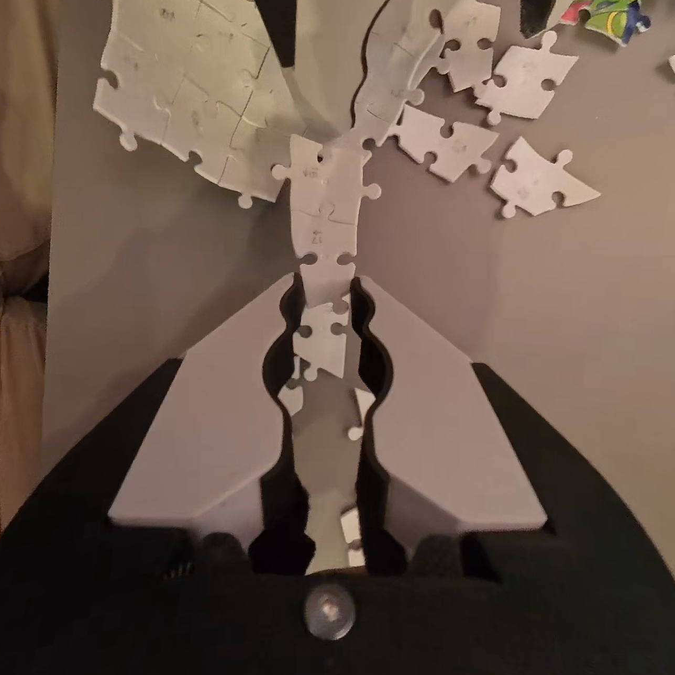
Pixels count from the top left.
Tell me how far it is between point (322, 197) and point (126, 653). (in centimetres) roughly 13.8 cm
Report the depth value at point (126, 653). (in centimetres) roughly 4.7 cm
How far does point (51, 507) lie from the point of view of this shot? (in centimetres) roughly 6.4 cm
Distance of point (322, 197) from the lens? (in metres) roughly 0.153 m
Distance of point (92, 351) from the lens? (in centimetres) roughly 18.0 cm
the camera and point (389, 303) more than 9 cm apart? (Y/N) Y
